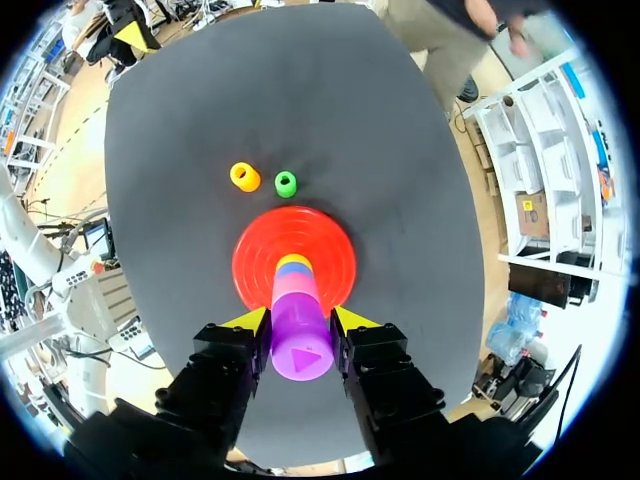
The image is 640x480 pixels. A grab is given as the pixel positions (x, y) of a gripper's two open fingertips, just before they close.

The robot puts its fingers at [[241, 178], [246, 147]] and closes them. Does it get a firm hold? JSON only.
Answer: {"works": false, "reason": "finger_hits_object"}

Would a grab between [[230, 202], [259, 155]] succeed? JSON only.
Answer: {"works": true}

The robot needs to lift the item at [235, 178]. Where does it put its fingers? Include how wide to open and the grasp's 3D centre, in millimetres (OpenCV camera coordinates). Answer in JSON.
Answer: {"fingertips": [[234, 193], [260, 166]], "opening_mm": 50, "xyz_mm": [-79, -71, 264]}

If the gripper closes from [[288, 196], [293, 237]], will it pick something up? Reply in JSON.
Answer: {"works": false, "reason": "finger_hits_object"}

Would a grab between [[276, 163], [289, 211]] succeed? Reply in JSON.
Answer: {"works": true}

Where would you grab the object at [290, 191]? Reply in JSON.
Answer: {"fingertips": [[269, 189], [304, 184]]}

